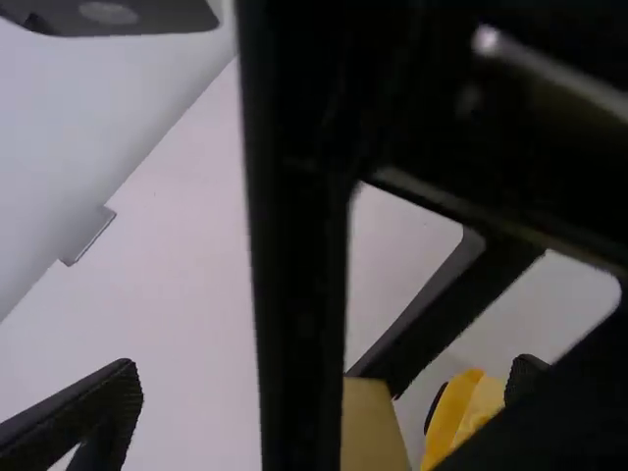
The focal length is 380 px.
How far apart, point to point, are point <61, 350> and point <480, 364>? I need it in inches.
approx. 12 in
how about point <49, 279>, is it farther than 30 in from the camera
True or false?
false
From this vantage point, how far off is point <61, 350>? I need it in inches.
approx. 12 in
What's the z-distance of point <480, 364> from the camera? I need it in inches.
approx. 8 in
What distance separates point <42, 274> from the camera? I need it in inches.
approx. 15 in
